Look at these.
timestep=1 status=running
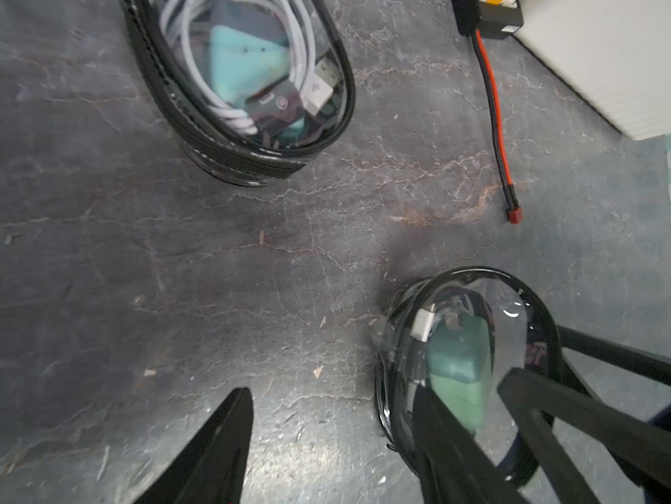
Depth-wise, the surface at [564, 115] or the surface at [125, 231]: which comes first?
The surface at [125, 231]
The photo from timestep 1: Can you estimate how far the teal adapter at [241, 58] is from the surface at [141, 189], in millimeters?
Approx. 66 millimetres
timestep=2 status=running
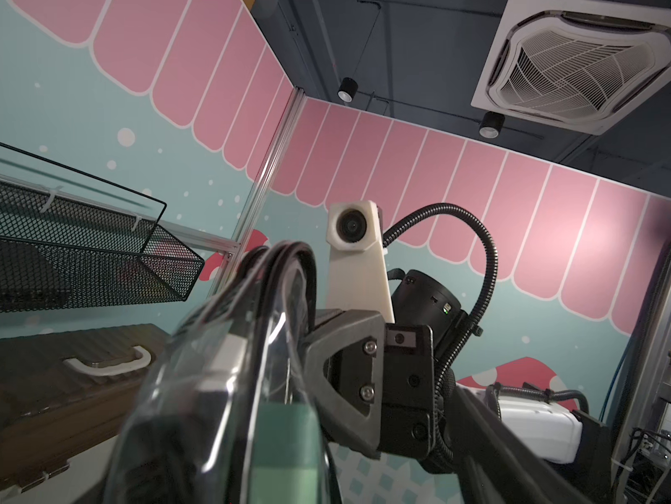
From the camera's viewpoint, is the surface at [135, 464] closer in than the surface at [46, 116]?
Yes
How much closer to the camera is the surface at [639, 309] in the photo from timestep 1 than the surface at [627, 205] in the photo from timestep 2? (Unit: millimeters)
274 millimetres
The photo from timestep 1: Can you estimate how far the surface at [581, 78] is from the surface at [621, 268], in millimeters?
Approx. 230 millimetres
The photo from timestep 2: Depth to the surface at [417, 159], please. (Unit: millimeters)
Approx. 791 millimetres
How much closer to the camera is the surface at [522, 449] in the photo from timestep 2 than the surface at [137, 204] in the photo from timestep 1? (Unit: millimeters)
45 millimetres
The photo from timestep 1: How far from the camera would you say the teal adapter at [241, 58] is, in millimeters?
Approx. 111 millimetres
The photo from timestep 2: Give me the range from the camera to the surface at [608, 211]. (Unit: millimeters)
Approx. 671 millimetres
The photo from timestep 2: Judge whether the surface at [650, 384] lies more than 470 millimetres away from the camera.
Yes
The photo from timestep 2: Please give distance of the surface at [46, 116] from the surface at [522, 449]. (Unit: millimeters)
Approx. 607 millimetres
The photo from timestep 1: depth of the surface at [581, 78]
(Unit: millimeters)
Approx. 301 millimetres
